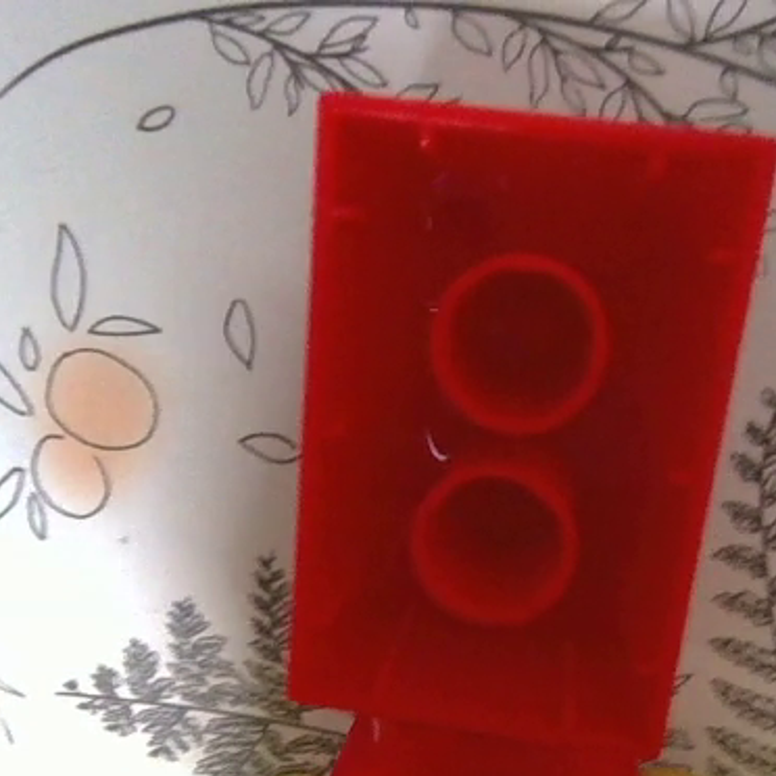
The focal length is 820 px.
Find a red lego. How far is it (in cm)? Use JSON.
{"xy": [530, 301], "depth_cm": 6.2}
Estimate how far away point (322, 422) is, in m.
0.064
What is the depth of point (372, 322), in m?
0.063
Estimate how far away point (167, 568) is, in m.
0.093
